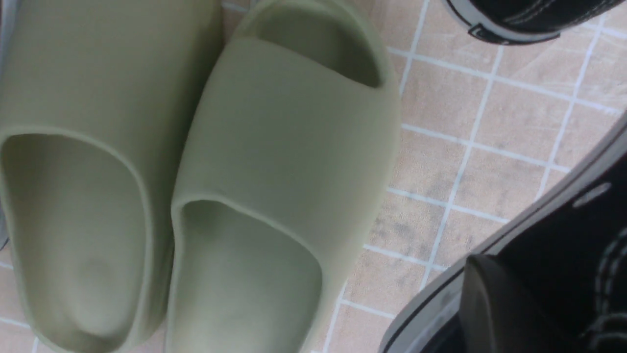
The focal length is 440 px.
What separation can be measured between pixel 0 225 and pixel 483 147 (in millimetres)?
297

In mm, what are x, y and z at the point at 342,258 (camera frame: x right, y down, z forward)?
(10, 37, 224)

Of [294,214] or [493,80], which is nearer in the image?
[294,214]

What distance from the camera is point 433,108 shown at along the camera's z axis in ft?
0.862

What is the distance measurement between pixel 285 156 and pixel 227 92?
0.041m

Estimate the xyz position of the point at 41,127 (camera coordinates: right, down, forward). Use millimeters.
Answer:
(-129, -26, 204)

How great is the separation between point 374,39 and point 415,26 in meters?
0.036

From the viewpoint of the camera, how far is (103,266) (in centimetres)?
27.5

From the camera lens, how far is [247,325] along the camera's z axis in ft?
0.918

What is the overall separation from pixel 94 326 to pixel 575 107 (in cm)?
31.8

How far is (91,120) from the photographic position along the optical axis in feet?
0.668

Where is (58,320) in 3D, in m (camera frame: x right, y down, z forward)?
(-0.166, 0.085, 0.280)

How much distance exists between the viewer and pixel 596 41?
248mm

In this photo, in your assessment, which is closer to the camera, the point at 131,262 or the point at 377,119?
the point at 377,119

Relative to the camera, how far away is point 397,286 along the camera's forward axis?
283 mm

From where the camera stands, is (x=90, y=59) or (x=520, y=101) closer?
(x=90, y=59)

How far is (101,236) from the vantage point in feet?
0.892

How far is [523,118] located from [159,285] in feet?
0.768

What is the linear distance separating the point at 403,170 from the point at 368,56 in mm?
73

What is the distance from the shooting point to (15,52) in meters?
0.215

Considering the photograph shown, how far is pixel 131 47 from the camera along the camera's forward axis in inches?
8.37
